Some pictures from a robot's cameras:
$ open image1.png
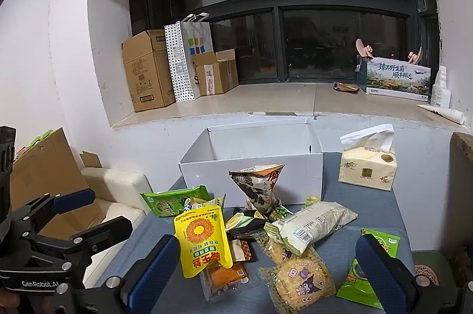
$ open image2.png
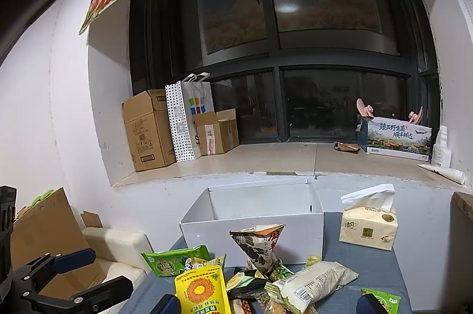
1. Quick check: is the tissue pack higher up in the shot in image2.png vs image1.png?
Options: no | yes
no
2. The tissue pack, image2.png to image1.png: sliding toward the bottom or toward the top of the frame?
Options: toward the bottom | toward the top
toward the top
